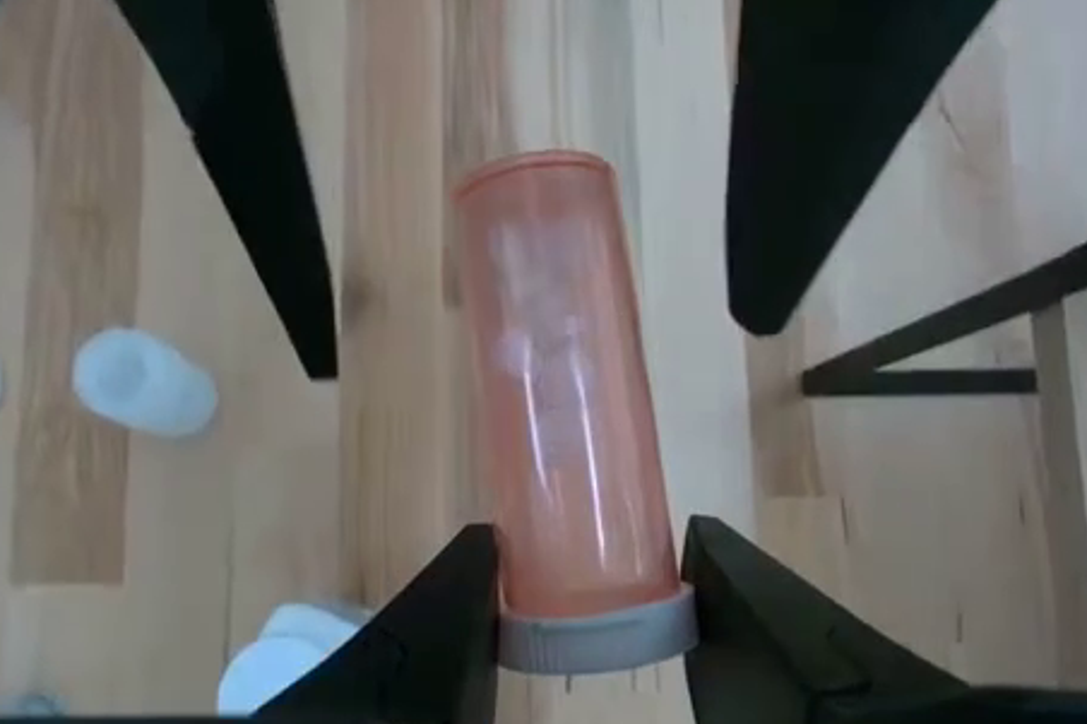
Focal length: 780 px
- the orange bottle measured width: 2.1 centimeters
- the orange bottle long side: 6.5 centimeters
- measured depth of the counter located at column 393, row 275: 34.0 centimeters
